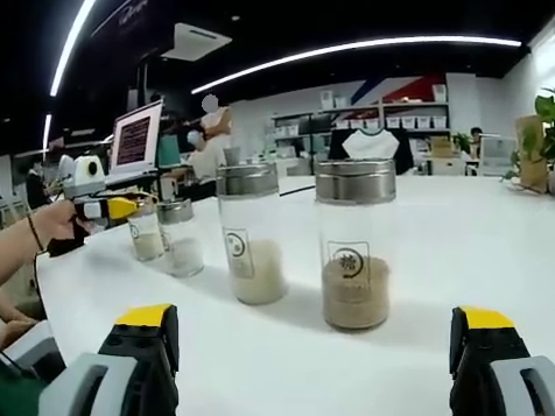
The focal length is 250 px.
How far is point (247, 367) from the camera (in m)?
0.127
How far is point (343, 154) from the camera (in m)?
1.337
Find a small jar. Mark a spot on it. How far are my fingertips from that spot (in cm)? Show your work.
Where the fingertips would meet: pixel (335, 299), depth ~ 12.8 cm
Small jar: pixel (355, 190), depth ~ 13.8 cm
Ahead = object depth - fingertip depth = 13.8 - 12.8 = 1.0 cm
Right of the fingertips ~ 1.1 cm
Down from the fingertips ~ -6.0 cm
Straight-line distance = sqrt(ahead**2 + right**2 + down**2) = sqrt(1.0**2 + 1.1**2 + (-6.0)**2) = 6.2 cm
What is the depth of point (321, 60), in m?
4.399
